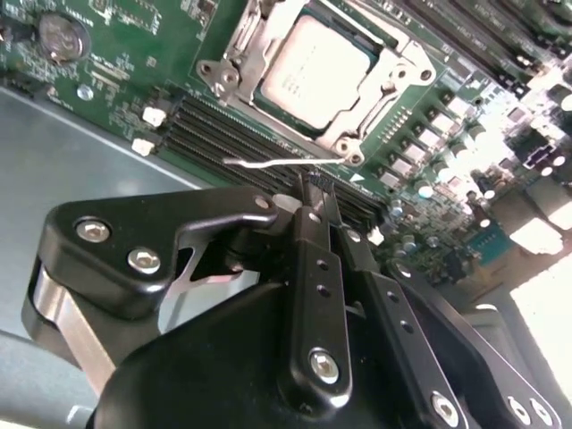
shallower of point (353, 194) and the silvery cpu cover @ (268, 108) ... the silvery cpu cover @ (268, 108)
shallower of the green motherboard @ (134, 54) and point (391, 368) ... point (391, 368)
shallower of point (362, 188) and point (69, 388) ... point (69, 388)
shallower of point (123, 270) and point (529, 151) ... point (123, 270)
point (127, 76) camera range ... 185 mm
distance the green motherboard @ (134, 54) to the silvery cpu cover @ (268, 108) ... 73 mm
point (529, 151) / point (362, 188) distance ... 89 mm
